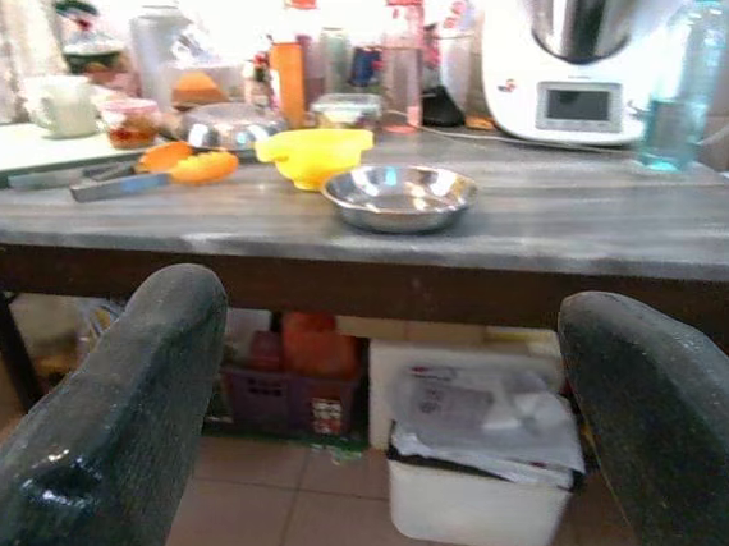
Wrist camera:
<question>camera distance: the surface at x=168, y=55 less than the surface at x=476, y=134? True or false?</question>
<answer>False</answer>
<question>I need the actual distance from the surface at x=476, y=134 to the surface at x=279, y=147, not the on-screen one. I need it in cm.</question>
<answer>44.3 centimetres</answer>
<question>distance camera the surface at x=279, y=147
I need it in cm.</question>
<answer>56.5 centimetres</answer>
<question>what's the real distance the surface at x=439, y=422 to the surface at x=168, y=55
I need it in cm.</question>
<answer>88.2 centimetres</answer>
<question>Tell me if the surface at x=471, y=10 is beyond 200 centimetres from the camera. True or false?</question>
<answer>False</answer>
